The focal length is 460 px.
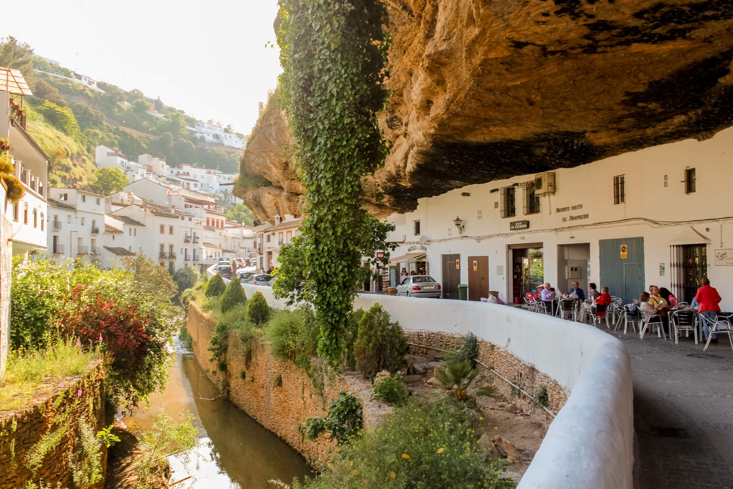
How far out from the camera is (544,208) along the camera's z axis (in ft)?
53.0

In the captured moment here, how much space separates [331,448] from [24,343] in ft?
24.4

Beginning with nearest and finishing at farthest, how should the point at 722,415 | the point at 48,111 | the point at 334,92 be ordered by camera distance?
the point at 722,415, the point at 334,92, the point at 48,111

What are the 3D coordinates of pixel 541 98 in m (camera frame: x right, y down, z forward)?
(3.34, -2.79, 8.82)

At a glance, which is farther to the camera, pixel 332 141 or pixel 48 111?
pixel 48 111

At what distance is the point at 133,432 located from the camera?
14.0 meters

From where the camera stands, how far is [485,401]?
8.41 meters

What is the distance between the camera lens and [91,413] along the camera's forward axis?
984 centimetres

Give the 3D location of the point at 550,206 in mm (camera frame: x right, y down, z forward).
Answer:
(6325, -1311, 15883)

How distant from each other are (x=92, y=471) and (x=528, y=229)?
14.6 metres

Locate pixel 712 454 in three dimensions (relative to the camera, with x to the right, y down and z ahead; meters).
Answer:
(3.09, 1.88, 4.14)

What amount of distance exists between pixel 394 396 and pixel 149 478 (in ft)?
20.7

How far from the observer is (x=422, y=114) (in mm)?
11258

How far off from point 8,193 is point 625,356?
12127mm

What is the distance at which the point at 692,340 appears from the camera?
10.1 metres

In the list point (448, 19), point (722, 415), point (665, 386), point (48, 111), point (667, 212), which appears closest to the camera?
point (722, 415)

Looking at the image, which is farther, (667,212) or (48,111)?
(48,111)

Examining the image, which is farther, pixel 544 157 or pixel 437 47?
pixel 544 157

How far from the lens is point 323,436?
10.6 m

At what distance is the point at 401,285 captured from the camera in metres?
21.2

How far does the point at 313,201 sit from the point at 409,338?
4560 mm

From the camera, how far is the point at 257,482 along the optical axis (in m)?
11.9

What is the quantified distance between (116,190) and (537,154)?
70720 mm
